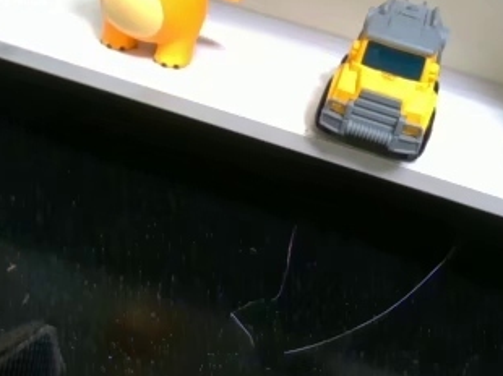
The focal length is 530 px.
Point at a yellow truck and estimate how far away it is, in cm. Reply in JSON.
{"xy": [375, 112], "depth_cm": 26.5}
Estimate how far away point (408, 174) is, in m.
0.30
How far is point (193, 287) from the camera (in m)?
0.32
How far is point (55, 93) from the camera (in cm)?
47.3
